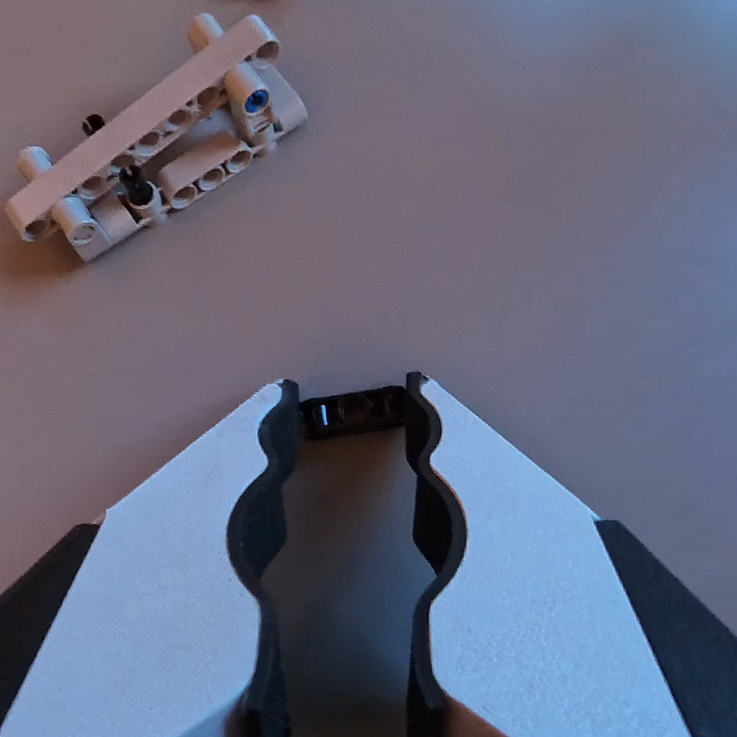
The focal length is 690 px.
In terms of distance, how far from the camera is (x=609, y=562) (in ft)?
0.28

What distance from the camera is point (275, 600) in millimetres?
140

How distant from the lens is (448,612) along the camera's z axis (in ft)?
0.26

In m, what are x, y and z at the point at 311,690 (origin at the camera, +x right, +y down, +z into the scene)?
(-0.012, 0.067, 0.134)

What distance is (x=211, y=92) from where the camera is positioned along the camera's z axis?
0.16m

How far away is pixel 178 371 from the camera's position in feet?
0.52

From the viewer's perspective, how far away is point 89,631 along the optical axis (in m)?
0.07

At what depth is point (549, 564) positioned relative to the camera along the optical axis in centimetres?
8.5

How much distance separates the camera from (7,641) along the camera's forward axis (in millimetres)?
74

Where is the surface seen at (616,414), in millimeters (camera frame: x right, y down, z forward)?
(54, 12, 153)

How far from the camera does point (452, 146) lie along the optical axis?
0.581 feet
